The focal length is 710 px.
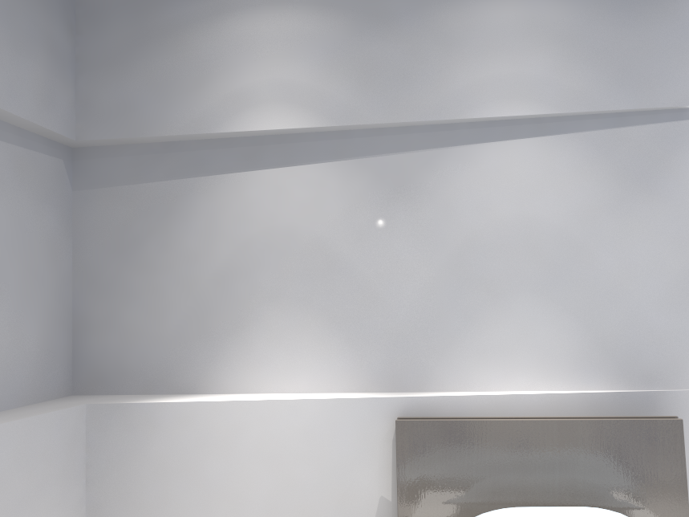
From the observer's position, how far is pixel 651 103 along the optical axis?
275 cm

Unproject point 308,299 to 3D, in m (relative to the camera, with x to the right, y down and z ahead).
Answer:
(-0.15, 0.17, 2.99)

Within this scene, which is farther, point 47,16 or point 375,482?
point 47,16

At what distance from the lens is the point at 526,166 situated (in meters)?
2.86

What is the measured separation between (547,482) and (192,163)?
1.94m

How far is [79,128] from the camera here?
3.11m

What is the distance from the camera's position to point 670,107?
276 cm

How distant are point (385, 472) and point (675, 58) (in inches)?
77.8

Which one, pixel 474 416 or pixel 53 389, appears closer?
pixel 474 416

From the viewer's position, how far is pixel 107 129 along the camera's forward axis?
10.1 feet

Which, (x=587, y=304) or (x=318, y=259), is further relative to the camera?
(x=318, y=259)

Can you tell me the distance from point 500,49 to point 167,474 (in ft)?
7.05

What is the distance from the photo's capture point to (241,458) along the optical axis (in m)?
2.79

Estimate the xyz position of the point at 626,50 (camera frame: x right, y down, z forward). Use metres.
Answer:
(1.12, -0.82, 2.78)

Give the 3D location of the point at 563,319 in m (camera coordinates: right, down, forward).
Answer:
(0.87, 0.24, 2.80)

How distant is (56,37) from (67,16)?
0.15m

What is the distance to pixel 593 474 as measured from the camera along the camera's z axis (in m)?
2.53

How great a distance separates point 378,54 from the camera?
2.93m

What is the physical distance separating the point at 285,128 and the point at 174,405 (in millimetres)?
1206

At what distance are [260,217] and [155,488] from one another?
3.83 ft

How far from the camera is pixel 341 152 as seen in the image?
3.01 meters
